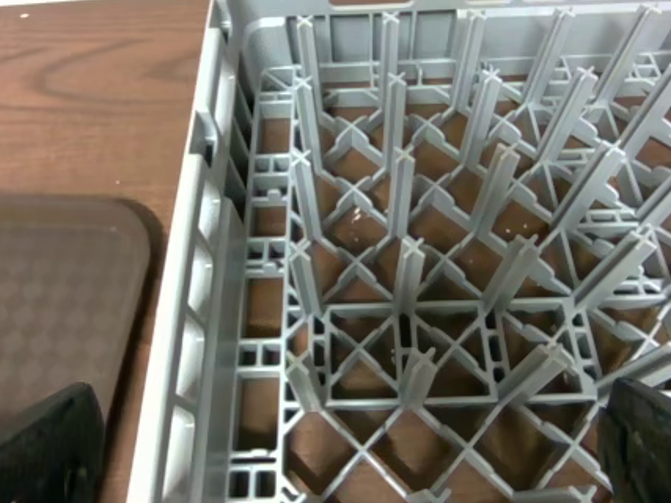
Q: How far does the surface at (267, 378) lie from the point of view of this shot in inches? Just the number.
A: 11.7
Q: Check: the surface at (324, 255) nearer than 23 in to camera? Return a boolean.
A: true
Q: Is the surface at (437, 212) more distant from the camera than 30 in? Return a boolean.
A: false
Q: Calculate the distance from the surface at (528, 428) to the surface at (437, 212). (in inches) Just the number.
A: 5.6
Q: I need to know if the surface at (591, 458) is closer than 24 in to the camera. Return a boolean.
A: true
